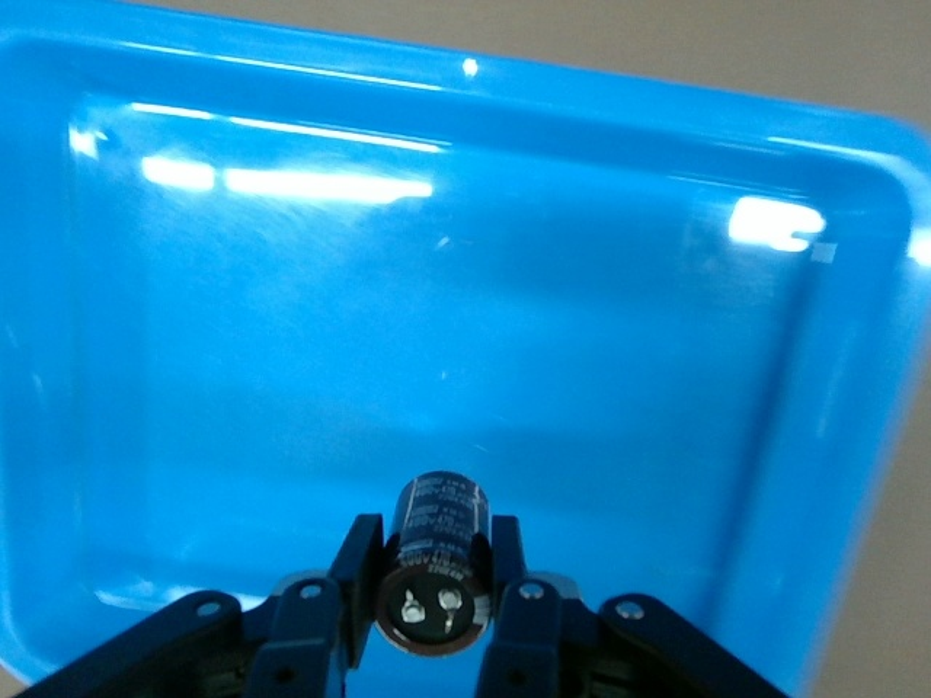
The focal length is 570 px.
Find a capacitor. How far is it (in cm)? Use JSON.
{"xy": [440, 525], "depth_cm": 14.2}
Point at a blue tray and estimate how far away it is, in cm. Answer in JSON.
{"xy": [220, 335], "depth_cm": 22.2}
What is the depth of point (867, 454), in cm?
20.2
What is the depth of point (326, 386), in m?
0.227
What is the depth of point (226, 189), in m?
0.208
